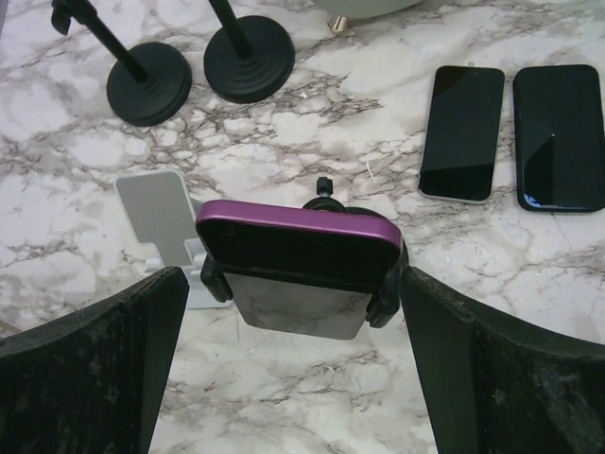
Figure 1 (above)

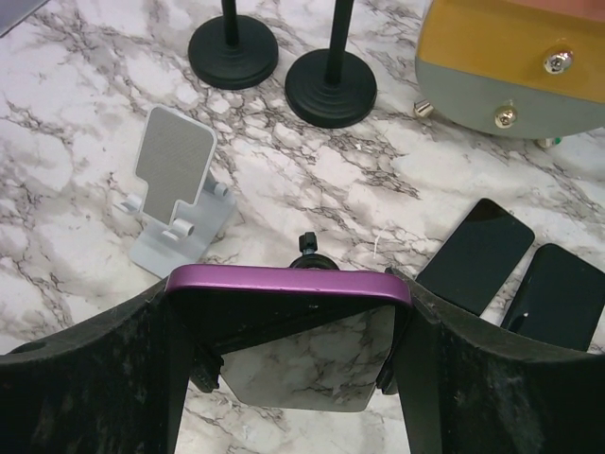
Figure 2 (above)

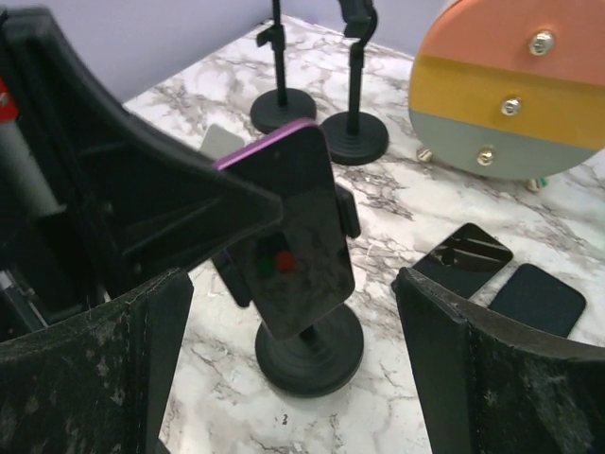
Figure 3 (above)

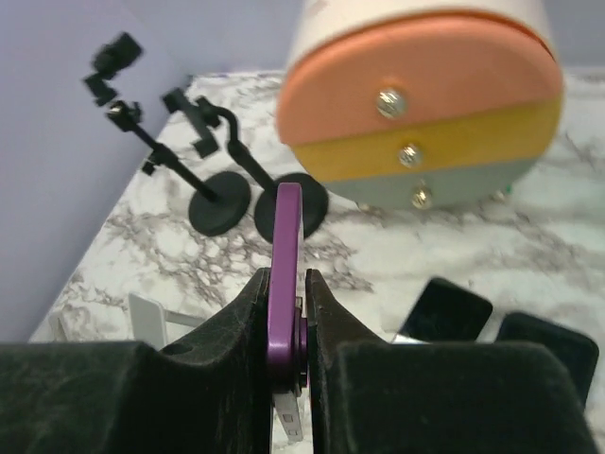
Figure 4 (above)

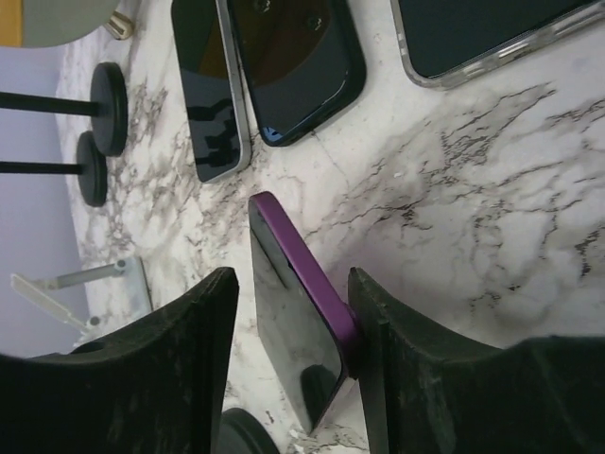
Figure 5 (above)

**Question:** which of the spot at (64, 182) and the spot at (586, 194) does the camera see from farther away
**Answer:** The spot at (64, 182) is farther.

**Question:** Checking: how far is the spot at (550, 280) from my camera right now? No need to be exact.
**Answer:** Around 120 millimetres.

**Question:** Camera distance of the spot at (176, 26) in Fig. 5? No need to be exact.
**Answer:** 287 millimetres.

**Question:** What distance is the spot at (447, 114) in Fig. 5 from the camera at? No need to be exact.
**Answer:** It's about 140 millimetres away.

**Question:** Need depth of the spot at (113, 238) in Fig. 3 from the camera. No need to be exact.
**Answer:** It's roughly 130 millimetres from the lens.

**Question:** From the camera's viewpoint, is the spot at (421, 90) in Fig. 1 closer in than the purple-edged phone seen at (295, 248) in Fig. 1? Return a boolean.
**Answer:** False

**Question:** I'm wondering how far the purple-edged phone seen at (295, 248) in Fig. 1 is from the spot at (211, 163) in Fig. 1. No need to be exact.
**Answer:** Roughly 331 millimetres in a straight line.

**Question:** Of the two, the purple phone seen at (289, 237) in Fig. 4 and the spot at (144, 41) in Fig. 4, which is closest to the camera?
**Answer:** The purple phone seen at (289, 237) in Fig. 4 is the nearer one.

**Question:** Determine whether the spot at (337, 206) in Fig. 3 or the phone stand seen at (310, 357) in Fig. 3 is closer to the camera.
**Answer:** That's the spot at (337, 206) in Fig. 3.

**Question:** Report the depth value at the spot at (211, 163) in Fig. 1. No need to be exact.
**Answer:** Maybe 432 millimetres.

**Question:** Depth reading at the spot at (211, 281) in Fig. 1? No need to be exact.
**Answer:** Around 164 millimetres.

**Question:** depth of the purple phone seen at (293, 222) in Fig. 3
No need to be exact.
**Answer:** 204 millimetres or so.

